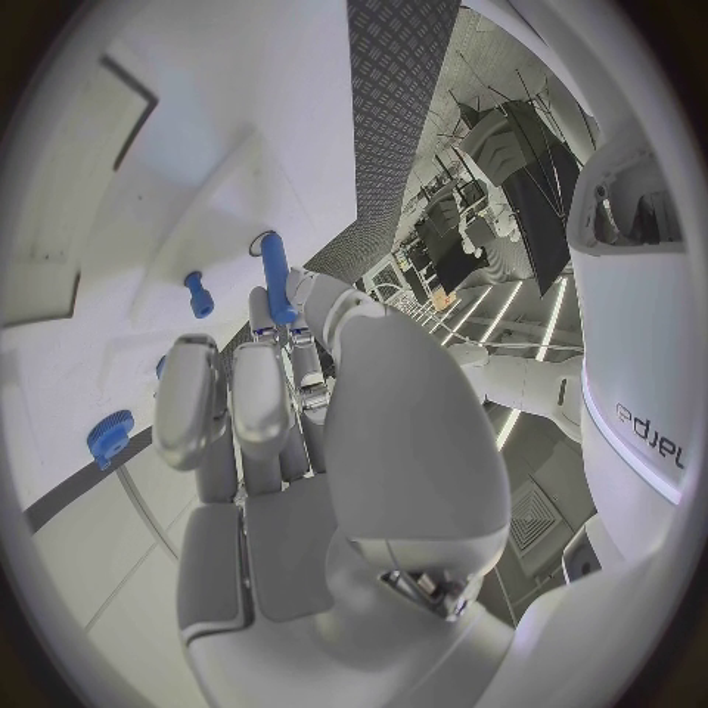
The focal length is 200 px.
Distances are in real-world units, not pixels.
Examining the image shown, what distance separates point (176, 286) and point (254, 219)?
58 millimetres

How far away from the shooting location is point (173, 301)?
0.10m

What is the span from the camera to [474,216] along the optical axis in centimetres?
220.9

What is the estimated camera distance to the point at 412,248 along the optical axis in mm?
3172

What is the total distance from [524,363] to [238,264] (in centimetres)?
50.6

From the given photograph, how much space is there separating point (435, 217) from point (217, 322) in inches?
93.87

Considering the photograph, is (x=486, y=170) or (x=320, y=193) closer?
(x=320, y=193)

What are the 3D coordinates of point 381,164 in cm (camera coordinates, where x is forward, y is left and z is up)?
(15.0, -3.1, 14.0)

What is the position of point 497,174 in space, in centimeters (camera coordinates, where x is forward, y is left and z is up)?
(106.9, -121.7, 116.1)

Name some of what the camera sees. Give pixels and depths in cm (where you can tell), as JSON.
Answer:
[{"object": "long blue peg", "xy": [276, 273]}, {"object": "short peg", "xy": [198, 294], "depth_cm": 9.4}, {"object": "gear", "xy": [112, 440]}]

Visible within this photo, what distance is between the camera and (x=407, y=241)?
3.22 meters

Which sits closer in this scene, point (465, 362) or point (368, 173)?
point (368, 173)

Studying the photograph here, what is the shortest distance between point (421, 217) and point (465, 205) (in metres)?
0.77

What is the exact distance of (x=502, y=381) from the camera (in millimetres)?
356

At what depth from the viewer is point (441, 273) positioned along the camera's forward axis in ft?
9.42

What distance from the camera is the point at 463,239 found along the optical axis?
2.60m

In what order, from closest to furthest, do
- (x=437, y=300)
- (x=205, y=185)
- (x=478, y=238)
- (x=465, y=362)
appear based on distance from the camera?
(x=205, y=185), (x=465, y=362), (x=478, y=238), (x=437, y=300)

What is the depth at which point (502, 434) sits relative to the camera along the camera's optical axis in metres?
1.82
